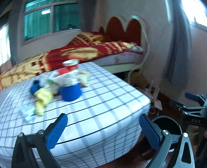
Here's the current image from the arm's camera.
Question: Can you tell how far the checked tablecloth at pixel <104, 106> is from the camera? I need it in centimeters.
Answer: Estimated at 22.7 cm.

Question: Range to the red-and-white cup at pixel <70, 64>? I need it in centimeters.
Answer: Its depth is about 36.5 cm.

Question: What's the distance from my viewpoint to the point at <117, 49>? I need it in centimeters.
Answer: It's 77.8 cm away.

